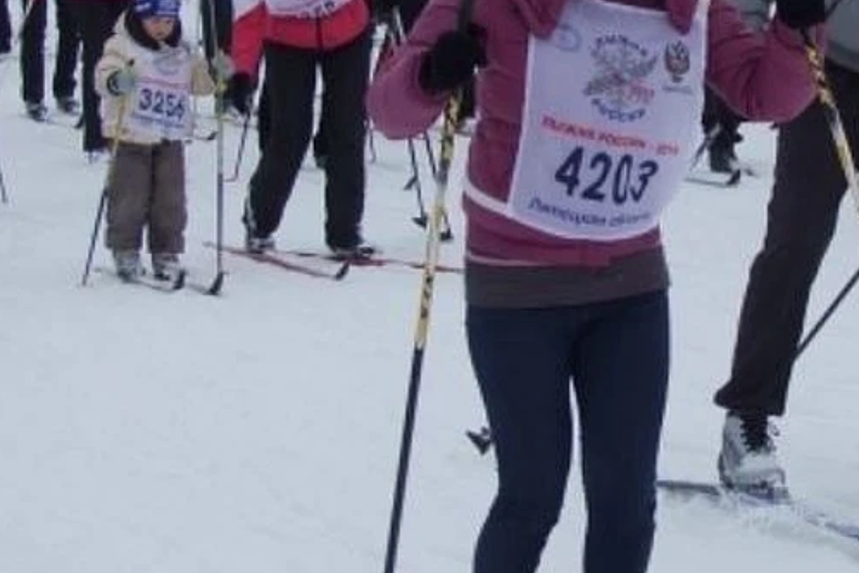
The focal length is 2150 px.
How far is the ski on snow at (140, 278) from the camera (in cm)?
961.7
